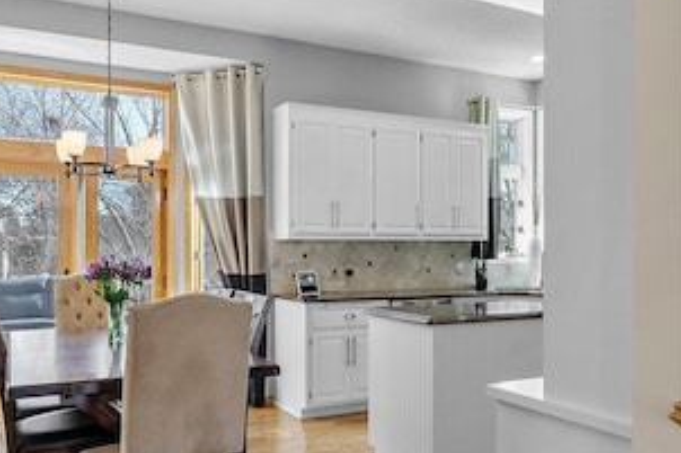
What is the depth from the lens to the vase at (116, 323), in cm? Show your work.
Edges: (118, 300), (118, 347)
True span parallel to the image plane ≈ 23.4 cm
Span in the image = 347 - 300 = 47 px
Focal length ≈ 650 px
Depth = focal length * true span / span in the image = 650 * 23.4 / 47 = 323.6 cm
